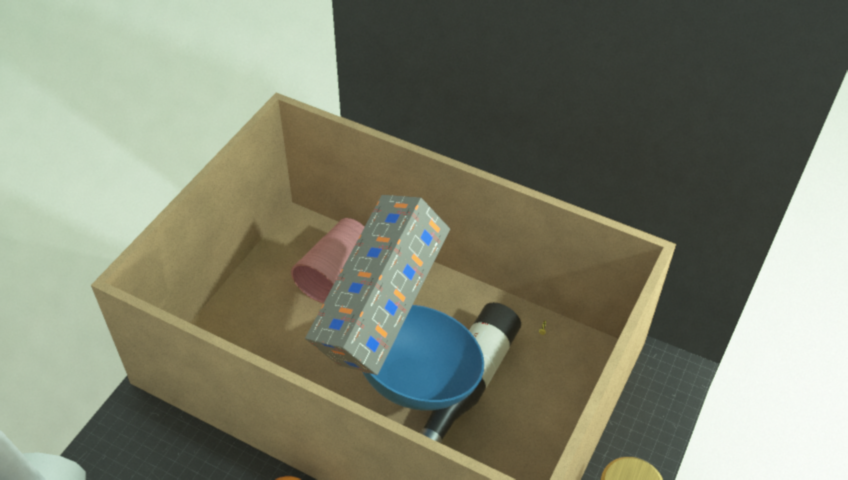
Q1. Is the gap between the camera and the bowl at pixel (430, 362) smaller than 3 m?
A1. yes

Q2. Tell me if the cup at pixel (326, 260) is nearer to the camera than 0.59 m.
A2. no

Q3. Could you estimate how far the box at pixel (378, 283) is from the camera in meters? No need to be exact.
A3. 1.2

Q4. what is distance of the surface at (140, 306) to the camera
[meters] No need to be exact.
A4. 1.2

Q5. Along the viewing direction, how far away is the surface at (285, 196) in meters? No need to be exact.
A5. 1.5

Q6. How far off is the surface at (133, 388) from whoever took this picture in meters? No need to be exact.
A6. 1.3

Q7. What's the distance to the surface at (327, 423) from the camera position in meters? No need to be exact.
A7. 1.1

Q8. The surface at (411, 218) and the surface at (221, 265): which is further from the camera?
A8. surface at (221, 265)

